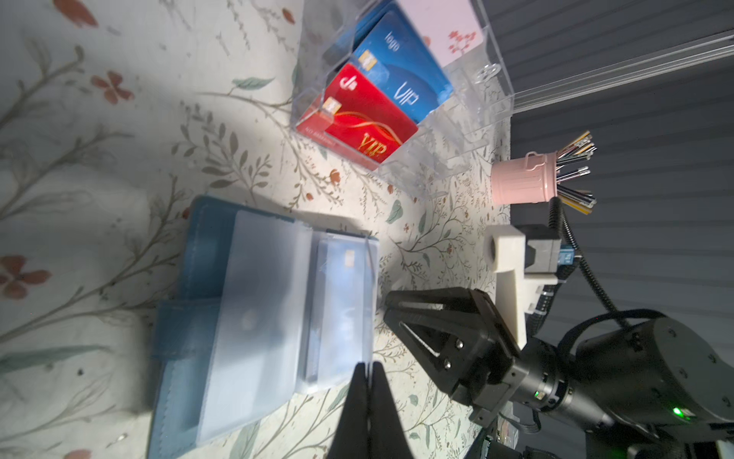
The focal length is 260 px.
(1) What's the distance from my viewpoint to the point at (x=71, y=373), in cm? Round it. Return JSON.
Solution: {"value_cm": 10}
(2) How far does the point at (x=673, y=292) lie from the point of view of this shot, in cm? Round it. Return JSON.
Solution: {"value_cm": 55}
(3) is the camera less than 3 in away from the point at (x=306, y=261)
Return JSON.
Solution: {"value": false}
